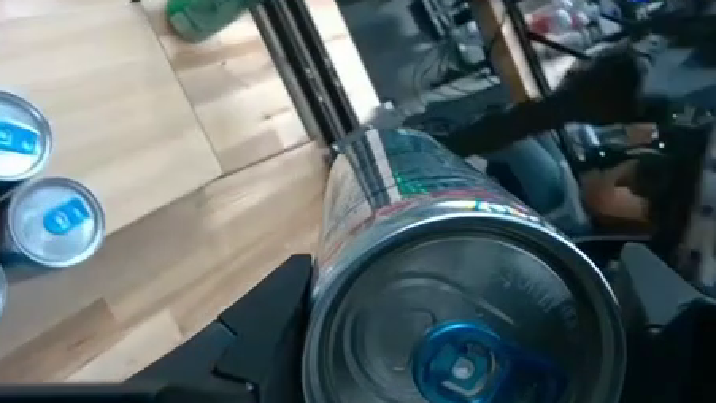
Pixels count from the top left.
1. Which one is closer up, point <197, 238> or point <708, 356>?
Point <708, 356>
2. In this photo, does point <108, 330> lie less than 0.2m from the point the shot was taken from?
No
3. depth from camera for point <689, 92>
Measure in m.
0.171m
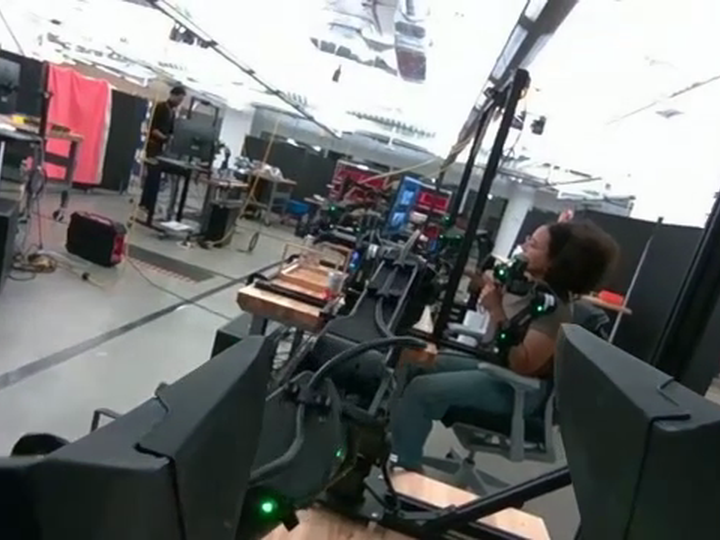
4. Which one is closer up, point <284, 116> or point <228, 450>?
Point <228, 450>
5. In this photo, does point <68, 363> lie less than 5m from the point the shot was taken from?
Yes
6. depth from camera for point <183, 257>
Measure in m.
4.997m
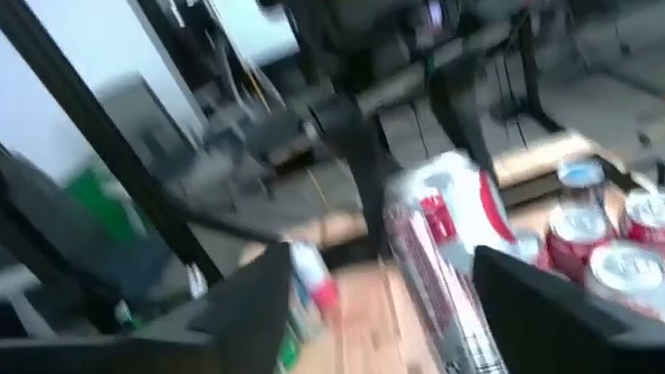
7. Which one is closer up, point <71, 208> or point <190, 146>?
Point <71, 208>
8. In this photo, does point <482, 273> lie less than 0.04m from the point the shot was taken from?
No
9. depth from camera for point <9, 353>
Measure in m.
0.036m
